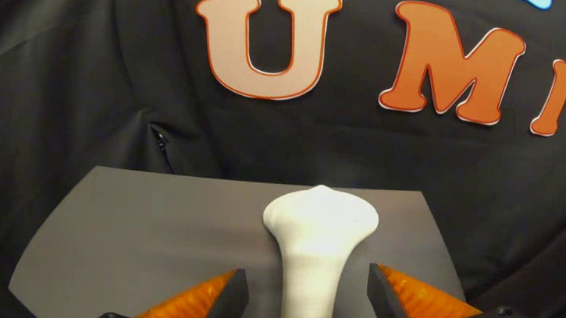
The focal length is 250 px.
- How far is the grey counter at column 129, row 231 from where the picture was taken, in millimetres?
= 241
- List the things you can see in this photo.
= A white object with a flared top, a grey board, black fabric, orange and peach letters, and two orange and black gripper fingers.
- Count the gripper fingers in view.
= Two gripper fingers.
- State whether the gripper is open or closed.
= It is open.
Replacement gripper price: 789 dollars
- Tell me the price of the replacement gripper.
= The replacement gripper costs 789 dollars.
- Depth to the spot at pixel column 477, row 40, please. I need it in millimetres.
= 431
